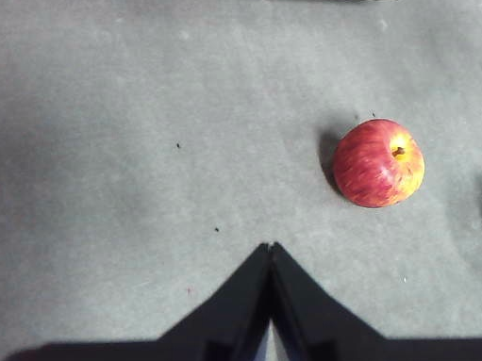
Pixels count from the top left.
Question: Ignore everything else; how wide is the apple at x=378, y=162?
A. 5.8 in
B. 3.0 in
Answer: B

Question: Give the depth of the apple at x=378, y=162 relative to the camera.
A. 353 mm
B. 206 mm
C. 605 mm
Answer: A

